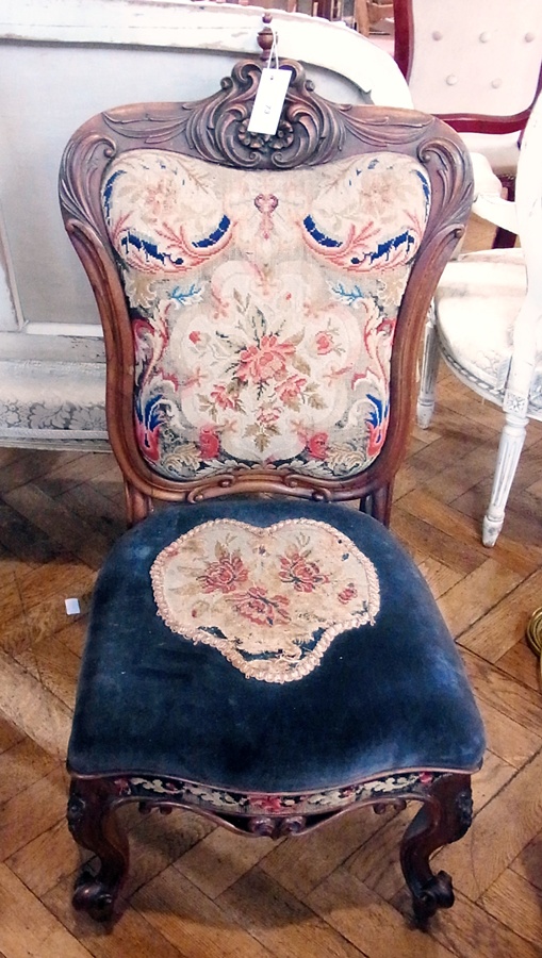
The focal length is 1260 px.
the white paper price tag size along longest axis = 8 cm
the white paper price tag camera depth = 165 cm
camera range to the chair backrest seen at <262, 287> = 174 cm
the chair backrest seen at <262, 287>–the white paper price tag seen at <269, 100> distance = 25 cm
